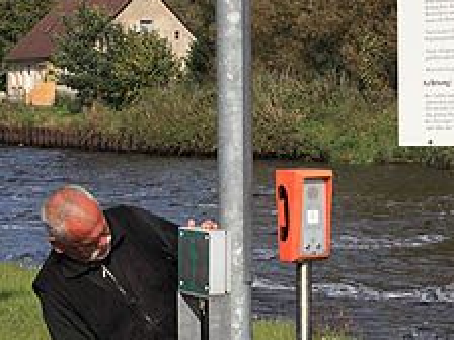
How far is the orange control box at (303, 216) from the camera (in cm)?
409.8
